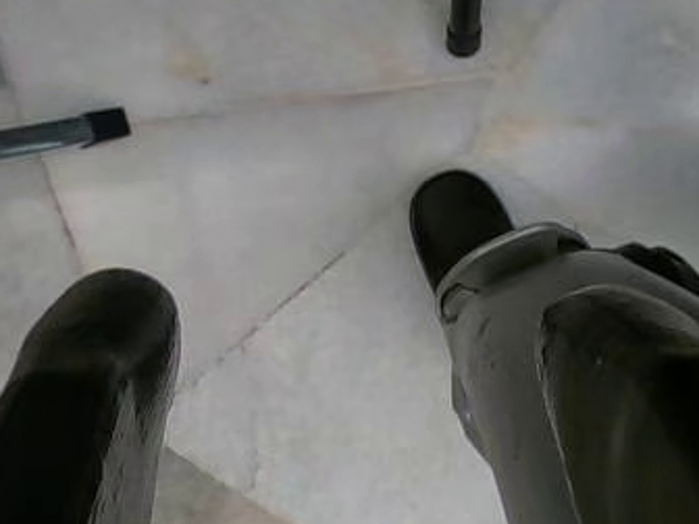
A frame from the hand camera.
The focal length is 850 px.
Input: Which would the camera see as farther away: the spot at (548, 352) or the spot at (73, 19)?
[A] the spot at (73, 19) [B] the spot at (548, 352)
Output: [A]
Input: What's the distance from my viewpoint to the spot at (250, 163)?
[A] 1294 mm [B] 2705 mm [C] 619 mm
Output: [C]
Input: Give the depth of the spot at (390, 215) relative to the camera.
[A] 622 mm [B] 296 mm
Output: [A]
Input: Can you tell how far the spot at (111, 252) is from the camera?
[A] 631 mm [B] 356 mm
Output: [A]
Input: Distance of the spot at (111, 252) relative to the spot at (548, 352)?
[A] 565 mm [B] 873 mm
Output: [A]
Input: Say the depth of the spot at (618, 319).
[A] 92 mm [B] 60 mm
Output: [A]
